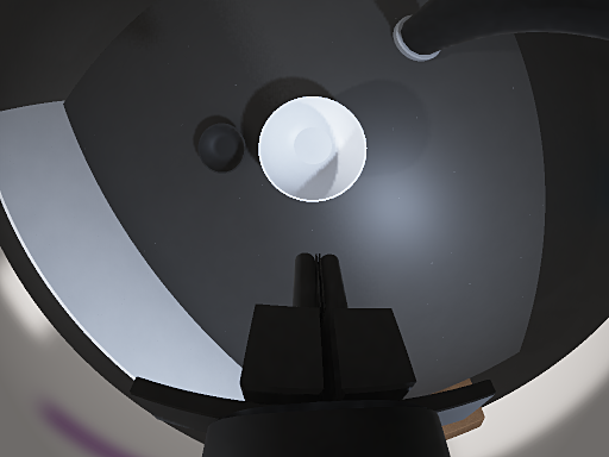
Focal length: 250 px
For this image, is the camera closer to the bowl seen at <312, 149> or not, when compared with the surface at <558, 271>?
Yes.

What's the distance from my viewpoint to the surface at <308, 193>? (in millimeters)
417 mm.

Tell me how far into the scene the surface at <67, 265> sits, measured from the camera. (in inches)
13.2 in.

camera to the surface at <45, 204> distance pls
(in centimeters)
31.2 cm.

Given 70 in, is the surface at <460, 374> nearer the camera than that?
Yes.

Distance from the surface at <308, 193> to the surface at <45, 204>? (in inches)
21.9 in.

